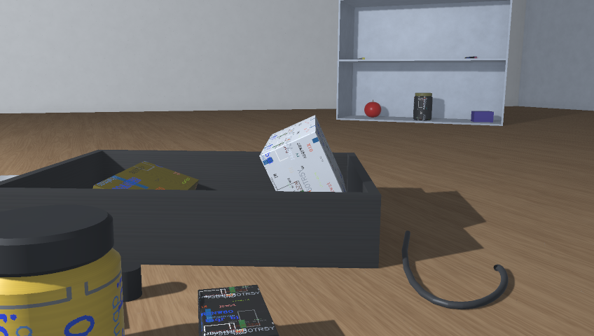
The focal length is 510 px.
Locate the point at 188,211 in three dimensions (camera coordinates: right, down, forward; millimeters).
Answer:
(-107, 43, 505)

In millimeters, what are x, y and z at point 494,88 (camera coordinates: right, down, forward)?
(938, -378, 2437)

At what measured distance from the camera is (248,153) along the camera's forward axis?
0.786 m

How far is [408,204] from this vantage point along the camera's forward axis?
78.2 cm

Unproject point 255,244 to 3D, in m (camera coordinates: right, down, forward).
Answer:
(-0.041, 0.076, 0.509)

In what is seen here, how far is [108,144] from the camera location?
4.805 ft

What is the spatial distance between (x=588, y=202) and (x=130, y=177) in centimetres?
68.5

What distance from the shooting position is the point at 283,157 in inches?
21.11

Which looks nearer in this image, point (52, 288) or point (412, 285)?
point (52, 288)

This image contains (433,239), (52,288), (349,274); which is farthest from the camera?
(433,239)

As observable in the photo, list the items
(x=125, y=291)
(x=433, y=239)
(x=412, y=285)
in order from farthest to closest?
(x=433, y=239)
(x=412, y=285)
(x=125, y=291)

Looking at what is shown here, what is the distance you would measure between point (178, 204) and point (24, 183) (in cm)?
20.2

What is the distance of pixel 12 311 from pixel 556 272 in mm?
481

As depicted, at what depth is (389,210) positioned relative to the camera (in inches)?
29.23

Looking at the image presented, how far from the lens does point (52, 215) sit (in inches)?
8.68

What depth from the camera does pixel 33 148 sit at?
4.515 feet

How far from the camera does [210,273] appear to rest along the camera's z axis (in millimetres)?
494

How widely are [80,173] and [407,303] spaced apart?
49.9cm

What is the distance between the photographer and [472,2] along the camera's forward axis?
2.415 metres

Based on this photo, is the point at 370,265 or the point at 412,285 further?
the point at 370,265

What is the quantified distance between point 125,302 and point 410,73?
2.334 m

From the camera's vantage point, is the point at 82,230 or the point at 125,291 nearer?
the point at 82,230

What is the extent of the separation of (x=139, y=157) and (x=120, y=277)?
1.948 feet
